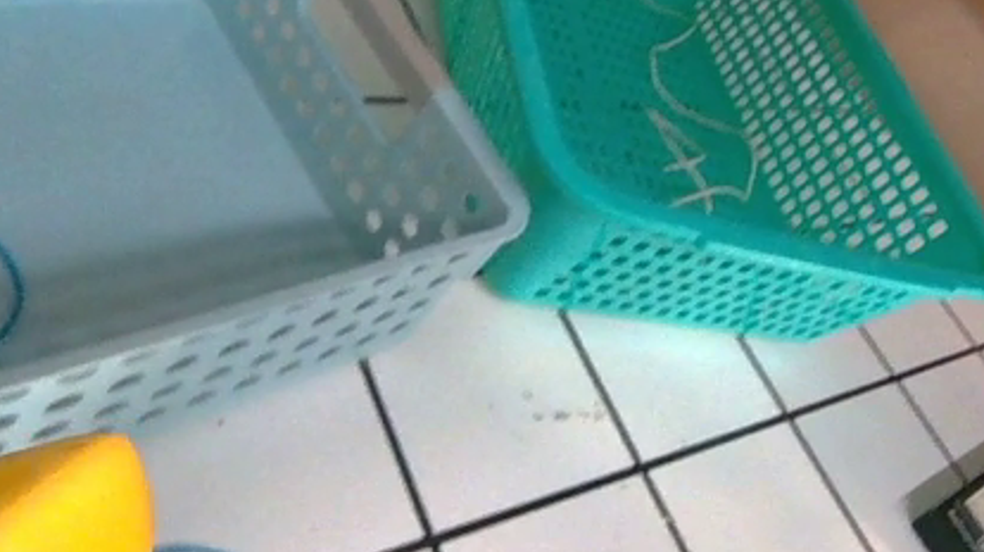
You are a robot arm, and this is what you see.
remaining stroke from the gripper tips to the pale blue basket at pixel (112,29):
0.293 metres
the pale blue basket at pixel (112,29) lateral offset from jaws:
0.201 metres to the left
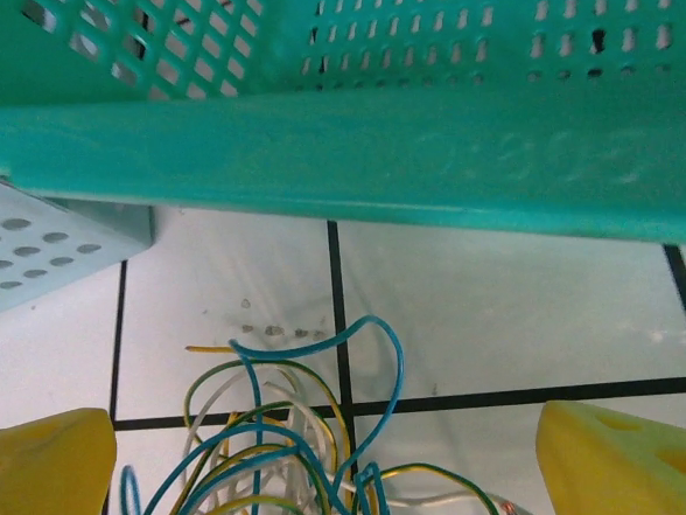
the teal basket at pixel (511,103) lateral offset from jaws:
0.019 metres to the right
